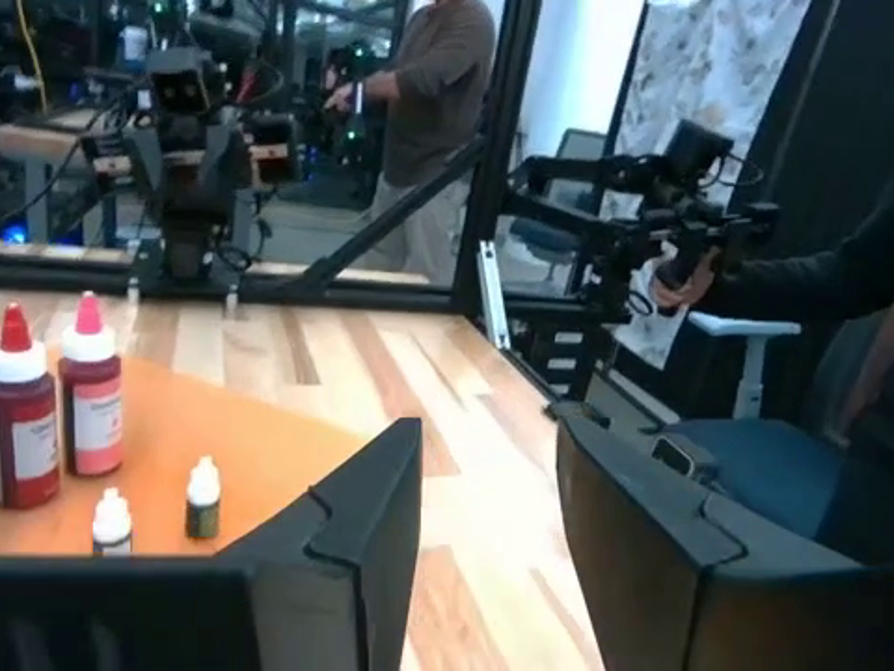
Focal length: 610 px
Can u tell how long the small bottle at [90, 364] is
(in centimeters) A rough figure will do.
~12 cm
